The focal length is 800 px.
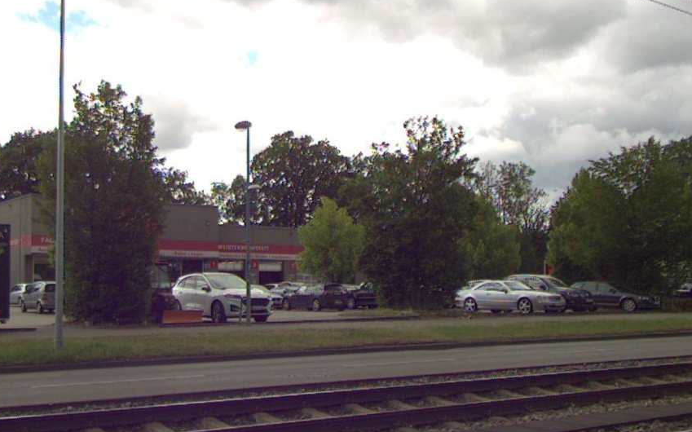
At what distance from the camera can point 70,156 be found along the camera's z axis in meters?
21.9

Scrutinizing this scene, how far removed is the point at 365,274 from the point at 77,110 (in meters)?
14.7

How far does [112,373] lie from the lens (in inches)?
478

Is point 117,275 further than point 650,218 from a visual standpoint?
No

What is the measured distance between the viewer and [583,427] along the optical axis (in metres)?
7.82

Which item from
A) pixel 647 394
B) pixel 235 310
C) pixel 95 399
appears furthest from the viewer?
pixel 235 310

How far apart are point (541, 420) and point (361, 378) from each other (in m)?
3.44

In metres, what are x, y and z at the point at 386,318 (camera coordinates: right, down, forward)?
(1.19, 3.09, 25.68)

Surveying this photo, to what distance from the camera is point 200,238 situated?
6897 centimetres

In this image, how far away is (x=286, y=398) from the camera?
29.8 feet

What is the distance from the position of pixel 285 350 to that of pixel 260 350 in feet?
2.12

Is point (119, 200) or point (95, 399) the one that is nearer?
point (95, 399)

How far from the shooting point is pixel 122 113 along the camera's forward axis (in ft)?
77.2

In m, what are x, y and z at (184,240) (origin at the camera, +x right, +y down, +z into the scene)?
(-13.91, 1.99, 67.93)

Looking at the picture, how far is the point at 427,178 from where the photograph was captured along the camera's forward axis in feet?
111

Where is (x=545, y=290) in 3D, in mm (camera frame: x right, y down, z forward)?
(8016, 3004, 34996)

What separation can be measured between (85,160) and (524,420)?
17.6 metres

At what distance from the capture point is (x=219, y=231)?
7213 centimetres

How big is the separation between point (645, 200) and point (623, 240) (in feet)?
8.30

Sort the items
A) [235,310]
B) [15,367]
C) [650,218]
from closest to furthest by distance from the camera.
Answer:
[15,367]
[235,310]
[650,218]

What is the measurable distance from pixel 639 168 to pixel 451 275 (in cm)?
1712

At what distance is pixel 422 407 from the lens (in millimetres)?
8390

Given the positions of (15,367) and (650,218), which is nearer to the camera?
(15,367)
